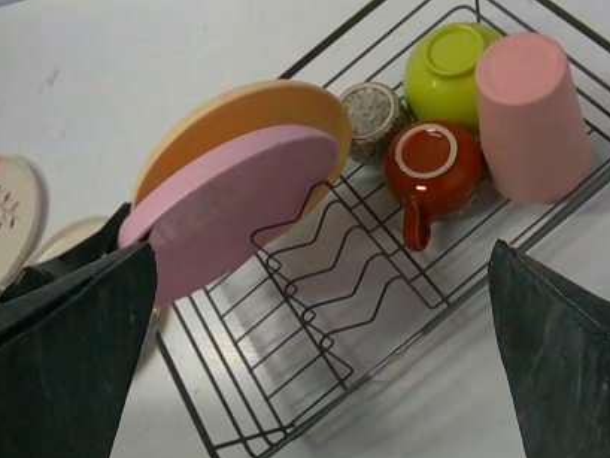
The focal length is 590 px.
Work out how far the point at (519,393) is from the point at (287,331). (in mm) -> My estimate is 429mm.
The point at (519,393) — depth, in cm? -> Roughly 12.5cm.
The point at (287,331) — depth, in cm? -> About 54.6cm from the camera.
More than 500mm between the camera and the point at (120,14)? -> Yes.
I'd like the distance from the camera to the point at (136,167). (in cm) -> Roughly 70.1cm.
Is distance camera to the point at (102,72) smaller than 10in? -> No.
